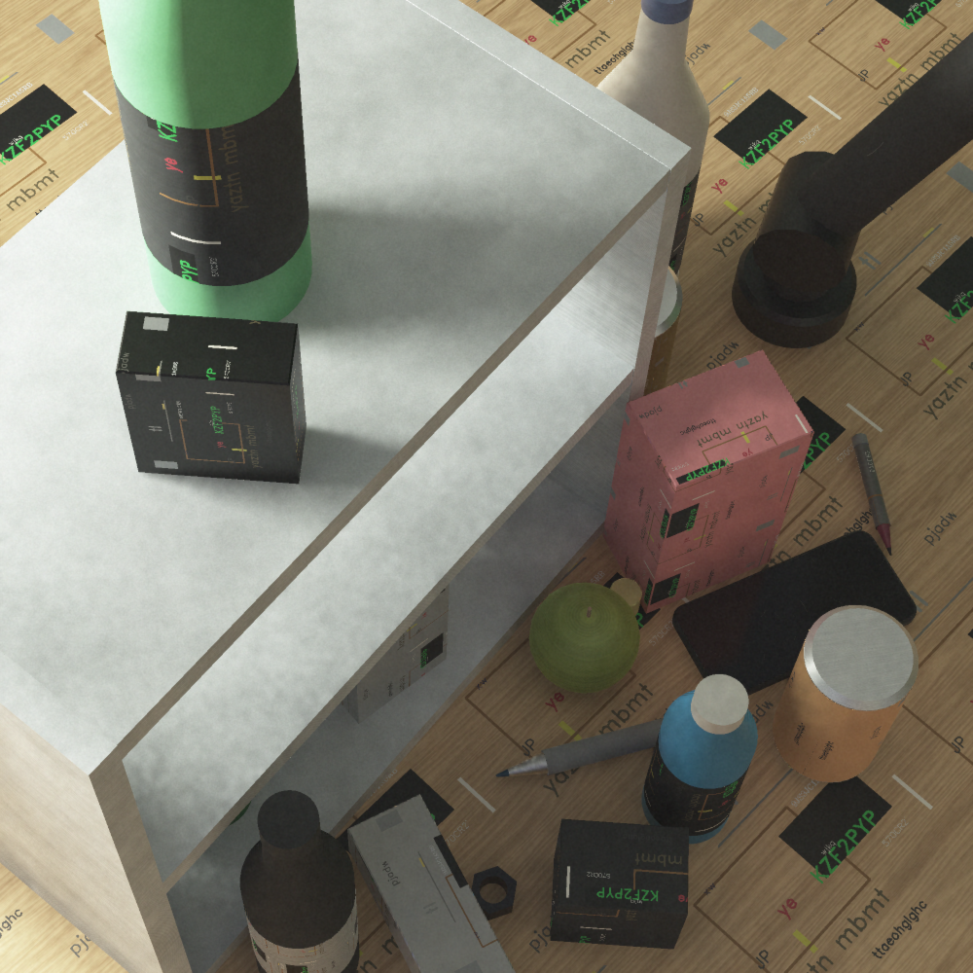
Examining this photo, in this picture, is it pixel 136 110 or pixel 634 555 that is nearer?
pixel 136 110

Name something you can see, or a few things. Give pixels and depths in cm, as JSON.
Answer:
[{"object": "phone", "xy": [784, 607], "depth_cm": 130.3}, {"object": "box", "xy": [704, 479], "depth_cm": 116.8}]

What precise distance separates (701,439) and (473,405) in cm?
13.6

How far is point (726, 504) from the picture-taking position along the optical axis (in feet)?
3.981

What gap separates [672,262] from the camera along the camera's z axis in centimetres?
136.1

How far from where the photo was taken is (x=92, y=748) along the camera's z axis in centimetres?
84.4

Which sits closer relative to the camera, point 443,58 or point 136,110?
point 136,110

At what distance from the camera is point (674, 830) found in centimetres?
116.3

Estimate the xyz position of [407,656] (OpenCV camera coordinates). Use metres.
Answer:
(-0.047, 0.101, 1.215)

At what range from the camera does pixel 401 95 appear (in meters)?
1.017

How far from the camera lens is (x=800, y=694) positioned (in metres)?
1.185

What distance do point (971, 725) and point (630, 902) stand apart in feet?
0.897

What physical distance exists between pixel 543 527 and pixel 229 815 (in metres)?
0.359

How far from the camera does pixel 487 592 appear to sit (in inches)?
50.83

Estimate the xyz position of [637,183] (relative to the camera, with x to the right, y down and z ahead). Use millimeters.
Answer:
(74, -148, 996)

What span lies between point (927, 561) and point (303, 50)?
55.6 centimetres

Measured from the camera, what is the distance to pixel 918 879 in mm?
1227

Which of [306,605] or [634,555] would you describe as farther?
[634,555]
